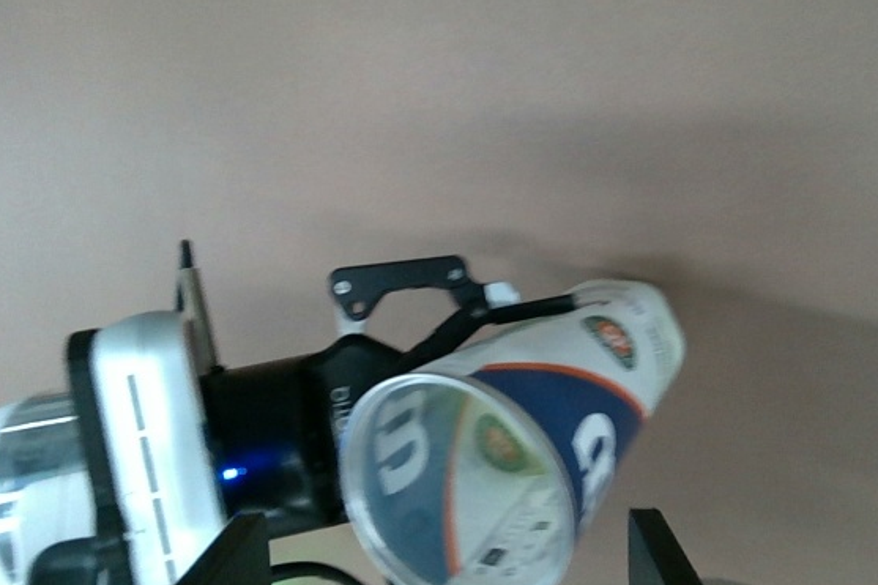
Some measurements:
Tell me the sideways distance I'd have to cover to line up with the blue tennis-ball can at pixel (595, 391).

0.050 meters to the right

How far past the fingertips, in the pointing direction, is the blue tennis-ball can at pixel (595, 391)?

roughly 0.062 meters

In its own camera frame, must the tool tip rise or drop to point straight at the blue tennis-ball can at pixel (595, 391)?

up

